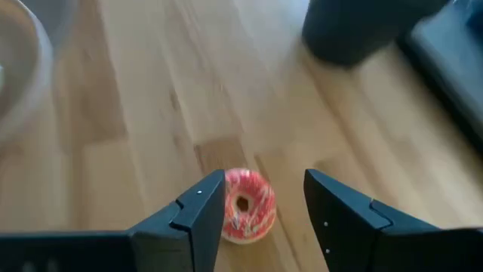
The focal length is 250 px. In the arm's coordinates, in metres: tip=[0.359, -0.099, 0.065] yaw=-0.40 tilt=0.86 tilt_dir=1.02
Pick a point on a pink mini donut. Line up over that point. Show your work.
Pink mini donut: at (250, 208)
Where the gripper would land: (243, 209)
Error right in the image ≈ 0.005 m
Error up in the image ≈ 0.001 m
Image right, in the arm's axes = (cos(yaw), sin(yaw)) = (cos(-0.40), sin(-0.40)) = (0.921, -0.389)
Image up, in the arm's axes = (-sin(yaw), cos(yaw)) = (0.389, 0.921)
Move = error right * image right + error up * image up = 0.005 * (0.921, -0.389) + 0.001 * (0.389, 0.921) = (0.005, -0.001) m
Target = tip + move = (0.359, -0.099) + (0.005, -0.001) = (0.364, -0.100) m
Length of the move = sqrt(0.005^2 + (-0.001)^2) = 0.005 m
Lined up before moving (within 0.02 m)? 0.005 < 0.02, so yes
